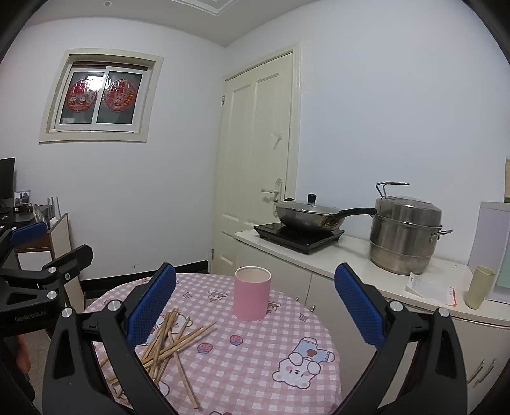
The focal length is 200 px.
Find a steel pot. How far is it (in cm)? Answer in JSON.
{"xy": [309, 216], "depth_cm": 70.8}
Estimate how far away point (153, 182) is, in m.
1.501
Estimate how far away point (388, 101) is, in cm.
70.3
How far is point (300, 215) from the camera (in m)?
0.727
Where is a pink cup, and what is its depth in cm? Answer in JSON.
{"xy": [247, 293], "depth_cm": 37.7}
